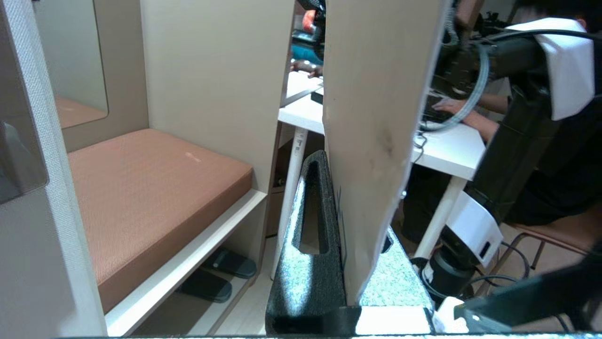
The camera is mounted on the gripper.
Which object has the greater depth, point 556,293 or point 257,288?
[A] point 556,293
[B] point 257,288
B
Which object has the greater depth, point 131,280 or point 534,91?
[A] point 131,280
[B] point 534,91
A
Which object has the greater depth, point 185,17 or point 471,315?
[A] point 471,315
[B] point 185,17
B
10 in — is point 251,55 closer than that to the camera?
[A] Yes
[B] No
B
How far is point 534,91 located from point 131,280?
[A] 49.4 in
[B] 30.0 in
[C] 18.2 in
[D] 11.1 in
B
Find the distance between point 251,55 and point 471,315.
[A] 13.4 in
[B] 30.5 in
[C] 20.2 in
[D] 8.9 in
B
